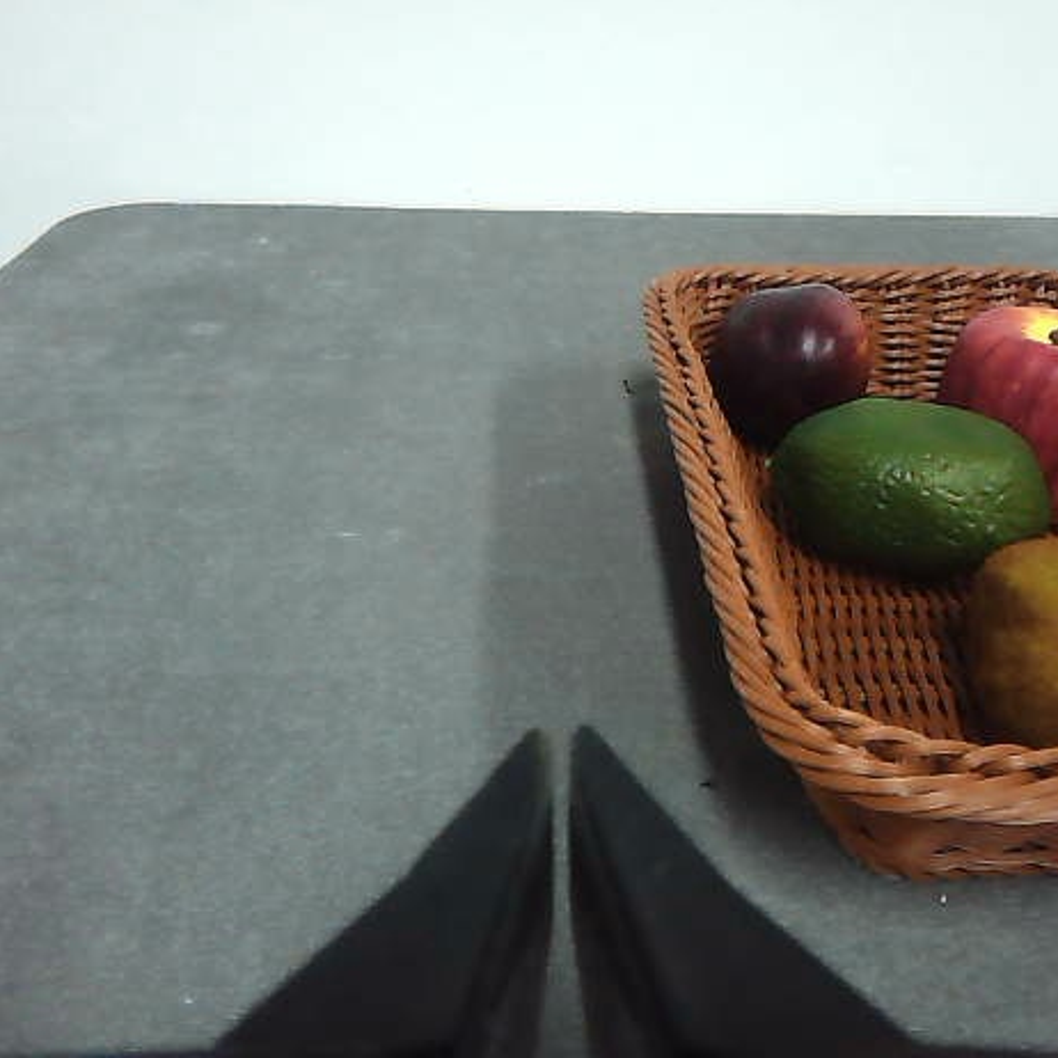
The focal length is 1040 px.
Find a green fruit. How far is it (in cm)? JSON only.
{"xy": [903, 486], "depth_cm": 31.7}
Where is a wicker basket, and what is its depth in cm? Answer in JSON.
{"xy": [843, 656], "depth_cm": 30.9}
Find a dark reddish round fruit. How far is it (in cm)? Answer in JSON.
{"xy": [791, 353], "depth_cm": 38.5}
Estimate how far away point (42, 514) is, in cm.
37.3
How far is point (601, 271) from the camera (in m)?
0.609
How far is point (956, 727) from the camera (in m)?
0.287
